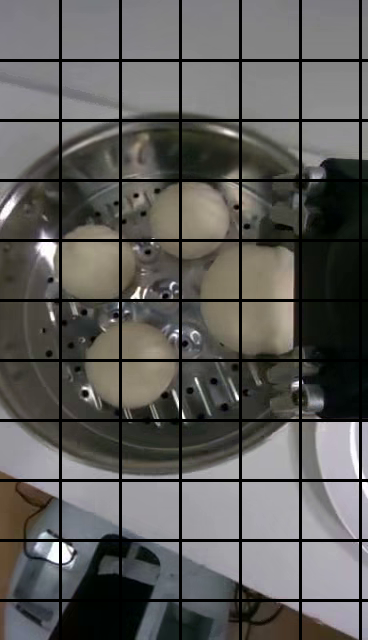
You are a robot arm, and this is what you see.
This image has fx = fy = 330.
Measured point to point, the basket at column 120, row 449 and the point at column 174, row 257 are 17.7 cm apart.
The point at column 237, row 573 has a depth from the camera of 38.7 cm.
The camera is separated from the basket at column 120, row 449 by 25.7 cm.
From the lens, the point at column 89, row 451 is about 23.8 cm away.
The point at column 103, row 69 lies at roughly 50.1 cm from the camera.
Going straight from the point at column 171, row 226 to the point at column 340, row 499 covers 35.9 cm.
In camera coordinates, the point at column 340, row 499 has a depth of 37.5 cm.
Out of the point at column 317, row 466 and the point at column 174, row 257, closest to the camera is the point at column 174, row 257.
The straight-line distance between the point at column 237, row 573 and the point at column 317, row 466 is 15.9 cm.
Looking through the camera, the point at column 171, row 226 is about 29.1 cm away.
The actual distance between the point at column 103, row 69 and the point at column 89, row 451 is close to 55.0 cm.
